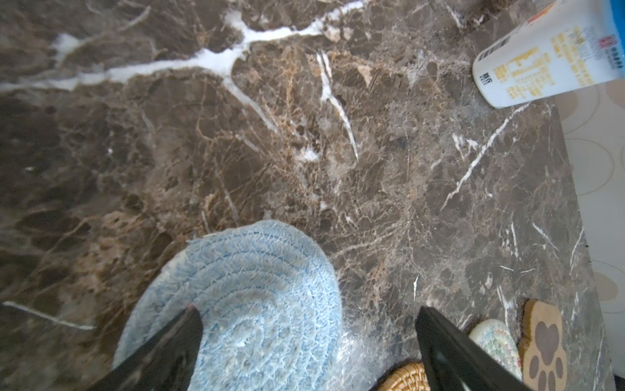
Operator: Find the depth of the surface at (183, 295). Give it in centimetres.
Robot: Depth: 9.5 cm.
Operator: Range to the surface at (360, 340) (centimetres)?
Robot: 14.4 cm.
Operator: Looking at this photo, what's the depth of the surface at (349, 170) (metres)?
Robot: The depth is 0.150 m.
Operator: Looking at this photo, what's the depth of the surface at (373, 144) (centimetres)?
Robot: Close to 16.2 cm.
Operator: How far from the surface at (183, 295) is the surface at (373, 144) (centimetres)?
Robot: 14.4 cm
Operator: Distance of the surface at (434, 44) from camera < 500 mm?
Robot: Yes
